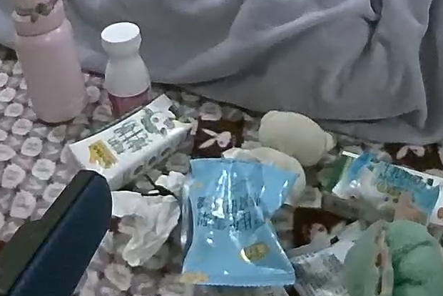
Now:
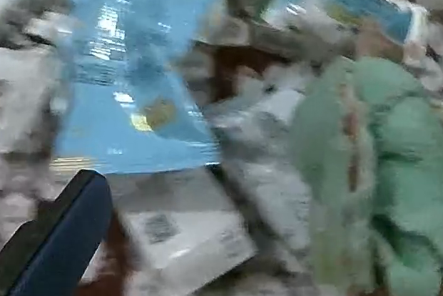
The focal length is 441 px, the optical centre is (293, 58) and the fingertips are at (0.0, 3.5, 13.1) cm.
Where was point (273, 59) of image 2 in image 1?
[338, 219]
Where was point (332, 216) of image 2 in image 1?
out of view
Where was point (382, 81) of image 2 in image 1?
[405, 235]
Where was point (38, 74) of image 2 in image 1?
[164, 215]
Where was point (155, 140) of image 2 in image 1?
[250, 266]
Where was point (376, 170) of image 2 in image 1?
[393, 285]
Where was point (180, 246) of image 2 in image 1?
out of view
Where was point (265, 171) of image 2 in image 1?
[327, 294]
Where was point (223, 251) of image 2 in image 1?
out of view
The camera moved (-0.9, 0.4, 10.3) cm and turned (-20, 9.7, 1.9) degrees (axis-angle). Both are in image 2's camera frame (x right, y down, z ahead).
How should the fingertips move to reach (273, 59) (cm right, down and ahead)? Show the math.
Match in image 1: (338, 219)
Lens distortion: small
Corrected for the turn = (338, 219) rotated by (20, -9.7, -1.9) degrees = (264, 58)
Shift in x = 264 - 273 = -9 px, too small to triangulate
Depth ≈ 27.1 cm
Right of the camera = (x - centre x) * depth / focal length = (273 - 293) * 27.1 / 441 = -1.2 cm
Down from the camera = (y - centre y) * depth / focal length = (59 - 58) * 27.1 / 441 = 0.1 cm
Offset = (right, down, depth) - fingertips = (-1.2, 0.1, 27.1) - (0.0, 3.5, 13.1) = (-1.2, -3.4, 14.0) cm
Between the fingers? no
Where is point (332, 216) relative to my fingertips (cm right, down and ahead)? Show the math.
Match in image 1: out of view, so can't triangulate
Depth ≈ 13.1 cm
Right of the camera ≈ 1.2 cm
Down from the camera ≈ 4.9 cm
Offset = (right, down, depth) - fingertips = (1.2, 4.9, 13.1) - (0.0, 3.5, 13.1) = (1.2, 1.4, 0.0) cm
Between the fingers? maybe
